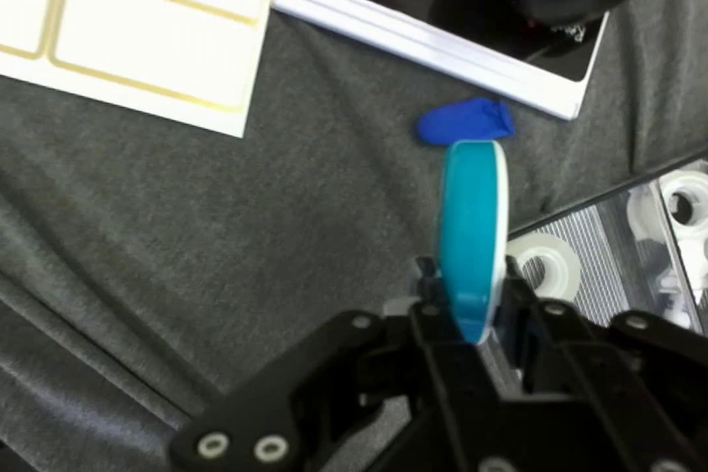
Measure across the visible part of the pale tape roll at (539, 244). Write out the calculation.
Real size ≈ 5.6 cm
Opposite edges: (527, 234), (573, 299)
Size in pixels = √((573 − 527)² + (299 − 234)²) = 80 px
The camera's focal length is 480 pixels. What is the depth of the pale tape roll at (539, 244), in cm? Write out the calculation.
Depth = focal length × real size ÷ size in pixels = 480 × 5.6 ÷ 80 = 33.6 cm
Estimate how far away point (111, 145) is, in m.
0.275
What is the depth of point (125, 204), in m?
0.278
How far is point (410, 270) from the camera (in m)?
0.312
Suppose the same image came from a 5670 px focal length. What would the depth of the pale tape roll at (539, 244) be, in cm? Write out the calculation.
Depth = focal length × real size ÷ size in pixels = 5670 × 5.6 ÷ 80 = 396.9 cm
